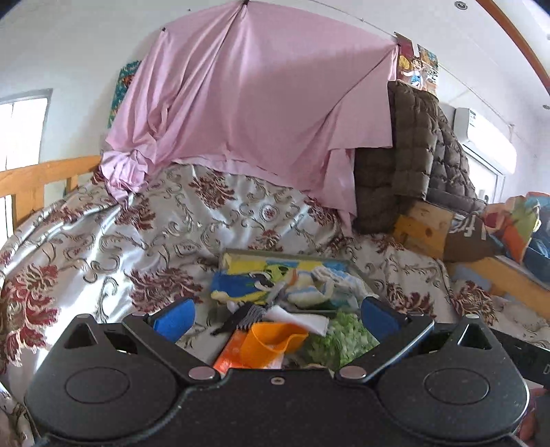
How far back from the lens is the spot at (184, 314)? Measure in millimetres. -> 120 mm.
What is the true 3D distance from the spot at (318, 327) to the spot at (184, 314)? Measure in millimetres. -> 274 mm.
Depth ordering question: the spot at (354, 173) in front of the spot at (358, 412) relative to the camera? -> No.
